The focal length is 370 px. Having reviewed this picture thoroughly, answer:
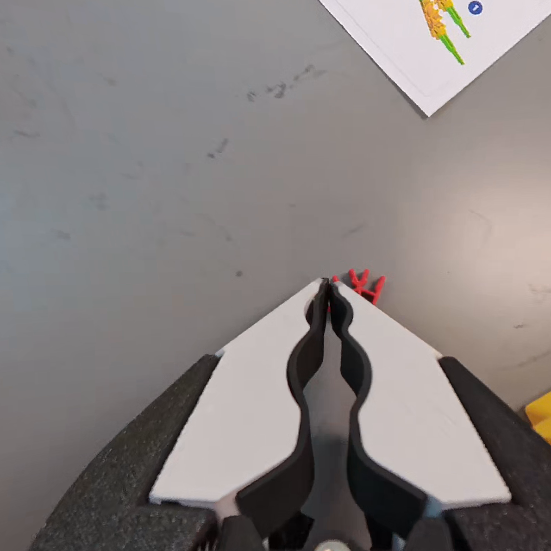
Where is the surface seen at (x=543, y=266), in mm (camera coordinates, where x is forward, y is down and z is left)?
(153, -4, -122)

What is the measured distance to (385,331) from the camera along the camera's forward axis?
0.10m

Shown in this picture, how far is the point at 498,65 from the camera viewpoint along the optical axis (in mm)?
173

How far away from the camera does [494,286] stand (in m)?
0.15

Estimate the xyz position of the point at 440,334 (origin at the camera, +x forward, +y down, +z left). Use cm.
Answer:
(15.3, 2.6, -7.4)

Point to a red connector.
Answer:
(364,284)

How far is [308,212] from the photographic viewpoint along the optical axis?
170 mm

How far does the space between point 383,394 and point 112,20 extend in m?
0.20

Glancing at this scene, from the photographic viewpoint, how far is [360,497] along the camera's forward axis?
69mm

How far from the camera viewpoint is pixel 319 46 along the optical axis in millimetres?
184

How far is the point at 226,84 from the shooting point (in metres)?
0.18

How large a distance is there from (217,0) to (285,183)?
0.09 meters

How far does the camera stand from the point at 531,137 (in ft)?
0.54
